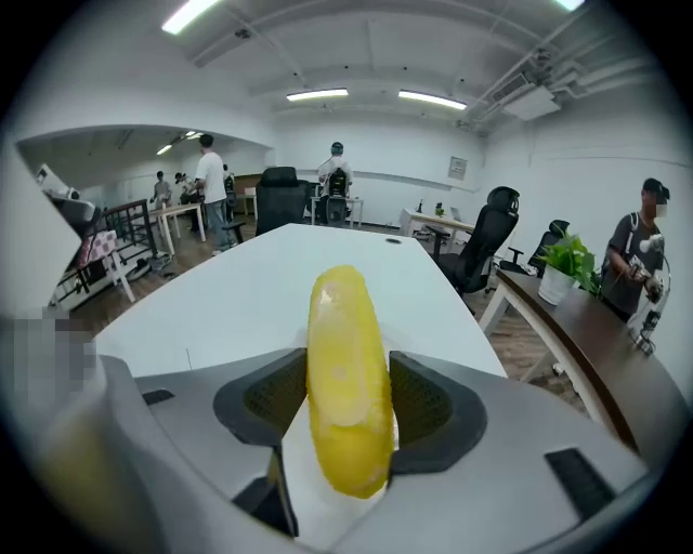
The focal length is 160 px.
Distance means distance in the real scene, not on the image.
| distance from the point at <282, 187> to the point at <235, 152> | 466 cm. |
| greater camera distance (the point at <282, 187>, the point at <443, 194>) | The point at <443, 194>. |
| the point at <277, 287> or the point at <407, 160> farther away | The point at <407, 160>. |
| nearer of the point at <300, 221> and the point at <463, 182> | The point at <300, 221>. |
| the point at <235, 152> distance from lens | 369 cm. |
